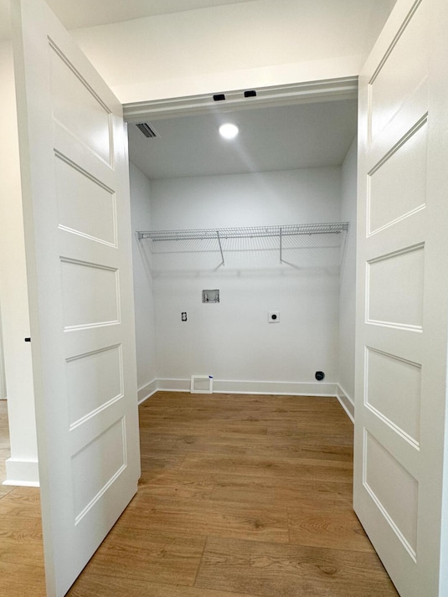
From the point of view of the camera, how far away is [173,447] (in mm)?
1969

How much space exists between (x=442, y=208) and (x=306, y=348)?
2.43 m

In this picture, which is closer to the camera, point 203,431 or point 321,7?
point 321,7

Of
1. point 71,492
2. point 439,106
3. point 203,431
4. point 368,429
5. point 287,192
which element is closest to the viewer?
point 439,106

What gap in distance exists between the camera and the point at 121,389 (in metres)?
1.38

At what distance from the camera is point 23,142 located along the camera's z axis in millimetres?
911

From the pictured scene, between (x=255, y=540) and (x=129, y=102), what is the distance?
2.16m

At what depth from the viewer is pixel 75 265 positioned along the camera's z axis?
3.61 feet

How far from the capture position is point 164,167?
3.05 meters

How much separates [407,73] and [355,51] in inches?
22.6

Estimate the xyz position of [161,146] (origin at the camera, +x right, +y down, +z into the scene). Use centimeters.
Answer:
(-55, -132, 264)

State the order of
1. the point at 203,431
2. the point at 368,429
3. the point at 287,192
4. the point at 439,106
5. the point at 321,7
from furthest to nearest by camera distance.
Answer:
the point at 287,192, the point at 203,431, the point at 321,7, the point at 368,429, the point at 439,106

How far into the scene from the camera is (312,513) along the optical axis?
128 cm

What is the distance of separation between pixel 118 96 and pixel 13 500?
7.26 feet

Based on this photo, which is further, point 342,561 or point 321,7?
point 321,7

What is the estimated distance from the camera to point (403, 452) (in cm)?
89

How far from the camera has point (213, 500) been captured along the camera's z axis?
1.40 meters

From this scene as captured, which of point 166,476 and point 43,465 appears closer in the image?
point 43,465

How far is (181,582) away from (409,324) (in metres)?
1.24

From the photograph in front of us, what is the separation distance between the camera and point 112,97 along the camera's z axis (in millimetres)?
1435

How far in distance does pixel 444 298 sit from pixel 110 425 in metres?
1.36

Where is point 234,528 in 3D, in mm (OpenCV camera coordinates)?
(52, 1072, 1206)

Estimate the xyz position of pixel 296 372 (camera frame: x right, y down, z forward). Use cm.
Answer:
(82, 84, 304)
